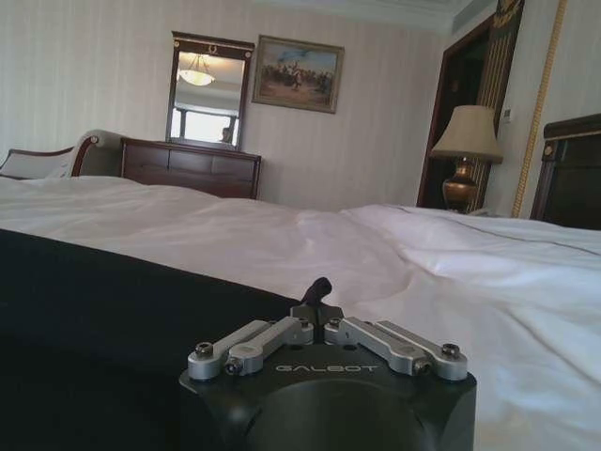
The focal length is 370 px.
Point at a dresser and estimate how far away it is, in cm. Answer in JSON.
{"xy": [218, 173], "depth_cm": 307.2}
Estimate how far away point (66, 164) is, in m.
2.87
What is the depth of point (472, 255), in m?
0.60
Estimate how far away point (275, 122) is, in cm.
351.0
